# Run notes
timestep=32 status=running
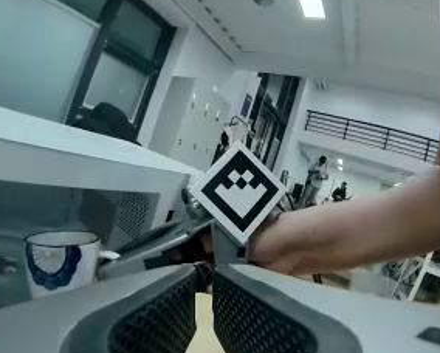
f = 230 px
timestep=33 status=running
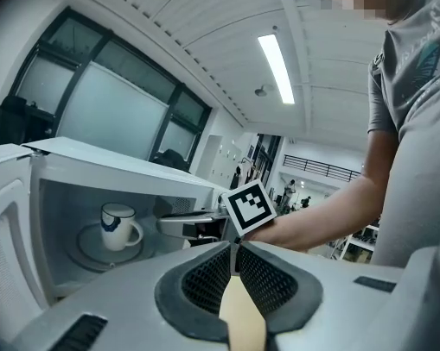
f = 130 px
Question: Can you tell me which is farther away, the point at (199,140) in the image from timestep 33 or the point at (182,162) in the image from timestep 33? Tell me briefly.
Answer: That's the point at (199,140) in the image from timestep 33.

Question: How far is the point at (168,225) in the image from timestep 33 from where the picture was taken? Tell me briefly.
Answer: I'd say 0.20 metres.

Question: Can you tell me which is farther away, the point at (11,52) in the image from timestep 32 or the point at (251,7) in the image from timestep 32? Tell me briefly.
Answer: I'd go with the point at (251,7) in the image from timestep 32.

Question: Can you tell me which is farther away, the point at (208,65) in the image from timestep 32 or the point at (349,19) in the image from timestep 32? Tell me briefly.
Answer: I'd go with the point at (208,65) in the image from timestep 32.

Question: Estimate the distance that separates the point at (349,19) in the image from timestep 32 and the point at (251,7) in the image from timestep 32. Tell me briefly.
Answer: It comes to 1.22 metres.

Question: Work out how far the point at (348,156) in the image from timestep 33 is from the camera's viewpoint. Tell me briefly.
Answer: 3.80 metres or so.

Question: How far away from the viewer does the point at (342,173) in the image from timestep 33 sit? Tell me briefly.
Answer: 3.86 metres from the camera.

